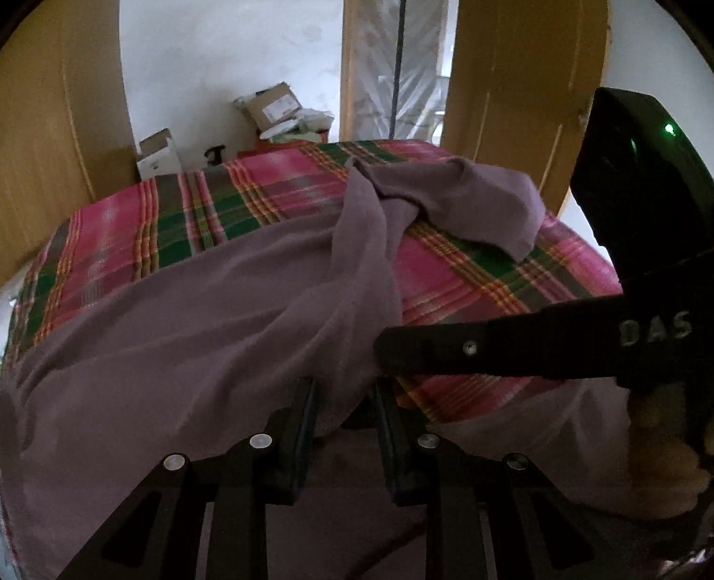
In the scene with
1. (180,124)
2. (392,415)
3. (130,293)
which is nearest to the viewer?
(392,415)

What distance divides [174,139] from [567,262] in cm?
136.3

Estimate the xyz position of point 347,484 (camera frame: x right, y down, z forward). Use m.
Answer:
(-0.004, 0.087, 0.109)

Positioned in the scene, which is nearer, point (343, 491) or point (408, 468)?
point (408, 468)

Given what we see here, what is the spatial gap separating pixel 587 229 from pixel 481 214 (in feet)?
4.419

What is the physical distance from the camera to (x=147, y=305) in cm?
19.4

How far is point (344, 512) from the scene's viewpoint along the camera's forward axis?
10.2 cm

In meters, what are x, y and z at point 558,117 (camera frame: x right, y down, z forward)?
(0.881, -0.772, 0.866)

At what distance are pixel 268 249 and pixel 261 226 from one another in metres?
0.050

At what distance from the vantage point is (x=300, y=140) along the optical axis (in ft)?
3.078

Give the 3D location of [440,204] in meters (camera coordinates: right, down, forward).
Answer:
(0.089, -0.091, 0.291)

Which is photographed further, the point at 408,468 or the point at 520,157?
the point at 520,157

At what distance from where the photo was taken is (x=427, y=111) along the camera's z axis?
63.66 inches

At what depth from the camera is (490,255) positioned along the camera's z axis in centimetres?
26.8

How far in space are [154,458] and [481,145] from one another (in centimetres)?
179.9

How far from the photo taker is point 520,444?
12.4 centimetres

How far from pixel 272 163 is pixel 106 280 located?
0.282 meters

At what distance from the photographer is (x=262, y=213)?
0.297 meters

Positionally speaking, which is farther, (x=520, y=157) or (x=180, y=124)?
(x=520, y=157)

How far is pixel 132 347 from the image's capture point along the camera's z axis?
0.160m

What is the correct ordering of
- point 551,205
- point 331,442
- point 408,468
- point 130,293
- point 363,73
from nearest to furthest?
point 408,468, point 331,442, point 130,293, point 551,205, point 363,73

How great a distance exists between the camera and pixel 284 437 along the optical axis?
0.253 feet

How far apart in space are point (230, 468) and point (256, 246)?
21.2 centimetres
